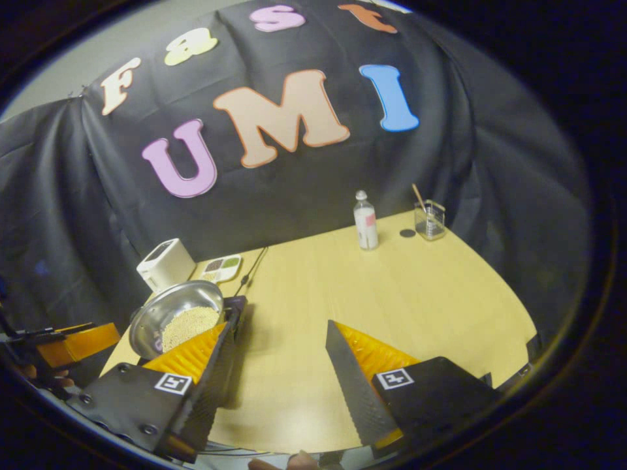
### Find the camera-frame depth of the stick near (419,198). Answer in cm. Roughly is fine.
The stick near (419,198) is at a depth of 64 centimetres.

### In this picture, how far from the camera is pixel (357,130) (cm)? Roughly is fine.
The distance from the camera to pixel (357,130) is 61 centimetres.

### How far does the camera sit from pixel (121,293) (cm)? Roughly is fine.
Pixel (121,293) lies at roughly 58 centimetres from the camera.

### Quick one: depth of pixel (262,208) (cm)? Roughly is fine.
The estimated depth of pixel (262,208) from the camera is 71 centimetres.

